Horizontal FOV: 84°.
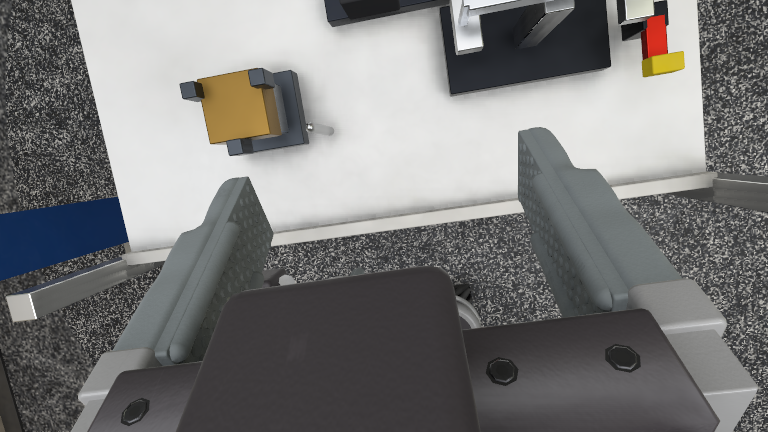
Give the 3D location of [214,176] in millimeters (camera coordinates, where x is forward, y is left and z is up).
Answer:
(702, 277, 65)

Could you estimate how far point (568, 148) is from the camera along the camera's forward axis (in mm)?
638

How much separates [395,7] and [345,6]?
0.045m

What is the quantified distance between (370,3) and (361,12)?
19 mm

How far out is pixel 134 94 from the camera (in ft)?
2.283

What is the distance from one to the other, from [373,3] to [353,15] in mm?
26

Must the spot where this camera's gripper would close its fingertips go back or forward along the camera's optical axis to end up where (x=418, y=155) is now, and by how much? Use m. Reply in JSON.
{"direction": "forward", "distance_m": 0.505}

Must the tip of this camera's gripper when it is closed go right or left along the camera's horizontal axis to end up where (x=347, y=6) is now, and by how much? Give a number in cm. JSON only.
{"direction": "left", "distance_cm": 2.9}

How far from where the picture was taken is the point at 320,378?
4.6 cm

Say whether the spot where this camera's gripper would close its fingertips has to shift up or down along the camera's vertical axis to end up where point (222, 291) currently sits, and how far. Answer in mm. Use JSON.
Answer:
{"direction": "down", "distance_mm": 33}

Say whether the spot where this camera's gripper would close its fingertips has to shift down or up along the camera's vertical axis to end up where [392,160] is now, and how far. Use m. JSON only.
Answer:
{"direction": "up", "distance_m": 0.075}

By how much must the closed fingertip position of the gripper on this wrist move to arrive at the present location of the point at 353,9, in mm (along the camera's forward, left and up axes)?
(182, 25, 152)

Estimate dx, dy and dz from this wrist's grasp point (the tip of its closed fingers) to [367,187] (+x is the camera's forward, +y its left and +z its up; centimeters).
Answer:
(52.1, 2.7, 3.4)

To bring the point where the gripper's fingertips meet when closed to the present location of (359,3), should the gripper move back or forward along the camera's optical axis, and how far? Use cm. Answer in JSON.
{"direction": "forward", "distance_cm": 17.1}

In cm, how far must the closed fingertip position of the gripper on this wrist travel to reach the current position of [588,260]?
8.0

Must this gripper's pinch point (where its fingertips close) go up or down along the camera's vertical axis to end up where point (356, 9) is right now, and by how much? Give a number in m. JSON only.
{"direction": "up", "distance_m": 0.153}

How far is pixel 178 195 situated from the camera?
28.12 inches

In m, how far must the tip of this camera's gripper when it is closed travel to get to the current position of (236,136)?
0.450

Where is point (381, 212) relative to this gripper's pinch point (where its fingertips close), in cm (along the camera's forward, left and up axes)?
(52.4, 0.5, -0.5)

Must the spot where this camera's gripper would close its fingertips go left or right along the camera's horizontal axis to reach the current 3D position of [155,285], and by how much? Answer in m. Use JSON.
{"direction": "left", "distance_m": 0.061}
